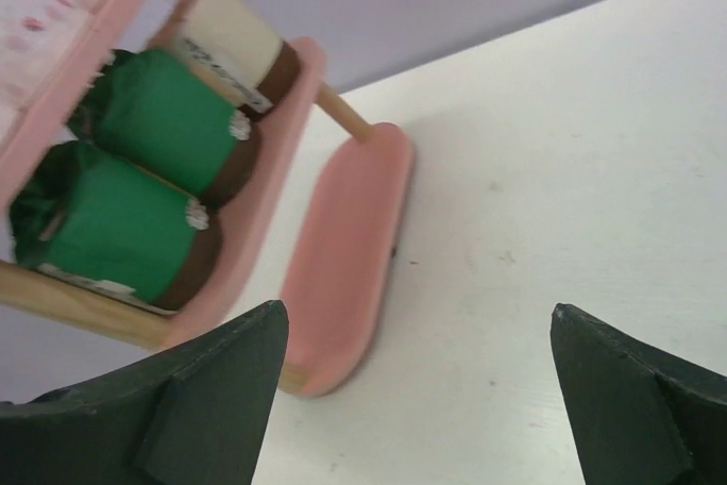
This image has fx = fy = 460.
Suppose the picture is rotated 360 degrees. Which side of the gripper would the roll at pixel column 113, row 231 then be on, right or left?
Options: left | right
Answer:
left
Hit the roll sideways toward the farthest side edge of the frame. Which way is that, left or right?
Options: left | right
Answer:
right
